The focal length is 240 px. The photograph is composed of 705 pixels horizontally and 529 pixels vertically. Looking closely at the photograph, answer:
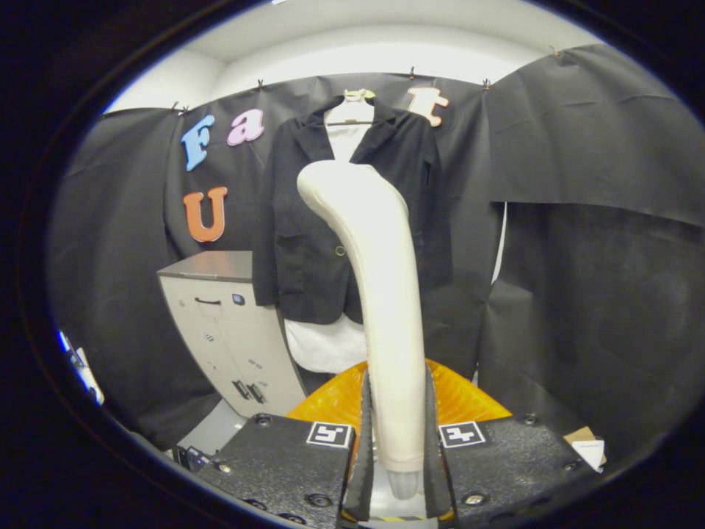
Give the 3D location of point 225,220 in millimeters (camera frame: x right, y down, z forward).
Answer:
(-643, -246, 1033)

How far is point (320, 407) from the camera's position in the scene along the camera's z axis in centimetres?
8.3

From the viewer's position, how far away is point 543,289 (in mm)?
672

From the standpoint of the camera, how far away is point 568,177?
1.312ft

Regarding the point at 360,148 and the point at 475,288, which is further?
the point at 475,288

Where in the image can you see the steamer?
[380, 294]

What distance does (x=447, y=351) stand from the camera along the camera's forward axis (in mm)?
1078

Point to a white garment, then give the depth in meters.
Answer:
(325,345), 0.582 meters

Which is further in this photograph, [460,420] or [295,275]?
[295,275]

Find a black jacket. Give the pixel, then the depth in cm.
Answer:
(307, 250), 55.2 cm

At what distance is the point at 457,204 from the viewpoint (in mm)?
987

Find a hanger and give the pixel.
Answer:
[358, 95]

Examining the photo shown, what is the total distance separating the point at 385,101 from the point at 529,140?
0.691m

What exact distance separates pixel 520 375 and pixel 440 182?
984mm

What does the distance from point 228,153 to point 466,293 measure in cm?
144.0

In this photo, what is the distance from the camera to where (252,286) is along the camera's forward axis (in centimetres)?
59.0

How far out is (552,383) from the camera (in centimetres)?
53.2

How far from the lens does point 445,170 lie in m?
0.961

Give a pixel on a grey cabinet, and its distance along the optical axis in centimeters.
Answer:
(233, 330), 66.6 centimeters

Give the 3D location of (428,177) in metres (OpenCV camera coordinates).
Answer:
(0.180, -0.252, 0.532)

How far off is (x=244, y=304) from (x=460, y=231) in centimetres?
94.8

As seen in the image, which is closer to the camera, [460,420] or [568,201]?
[460,420]
